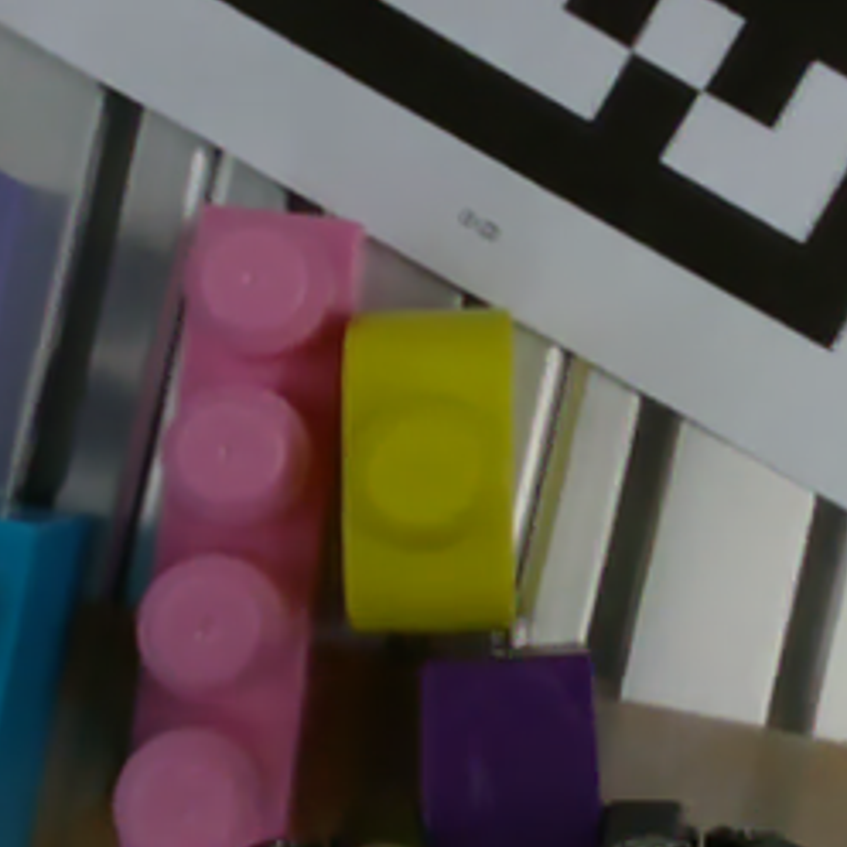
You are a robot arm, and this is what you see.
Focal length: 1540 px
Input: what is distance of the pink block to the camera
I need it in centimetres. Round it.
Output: Around 28 centimeters.
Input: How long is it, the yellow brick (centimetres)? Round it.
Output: 6 centimeters end to end.
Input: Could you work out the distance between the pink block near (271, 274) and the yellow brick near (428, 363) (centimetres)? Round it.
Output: Just about 3 centimeters.
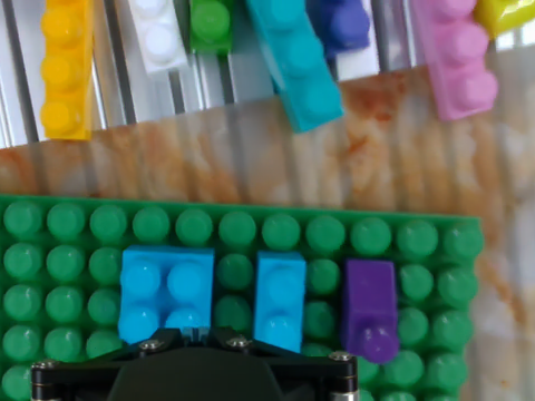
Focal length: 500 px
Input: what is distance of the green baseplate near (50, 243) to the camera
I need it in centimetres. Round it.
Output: Around 39 centimeters.
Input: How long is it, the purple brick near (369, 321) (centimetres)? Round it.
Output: 7 centimeters end to end.
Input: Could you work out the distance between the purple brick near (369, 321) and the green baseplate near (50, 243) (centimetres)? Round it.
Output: Just about 24 centimeters.
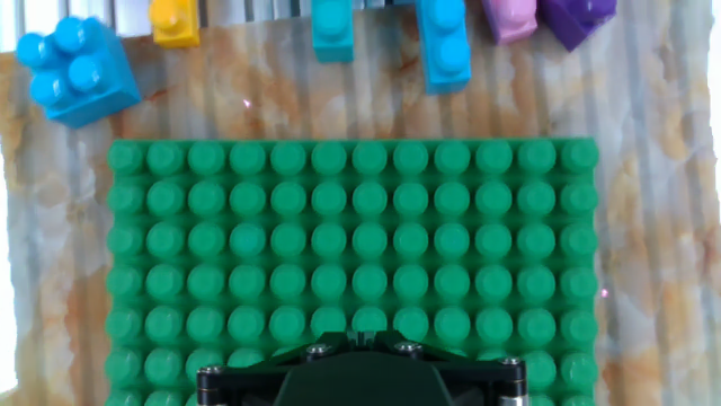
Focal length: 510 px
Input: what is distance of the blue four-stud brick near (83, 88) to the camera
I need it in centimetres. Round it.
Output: Around 39 centimeters.
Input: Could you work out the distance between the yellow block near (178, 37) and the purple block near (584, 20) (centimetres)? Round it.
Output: Just about 32 centimeters.
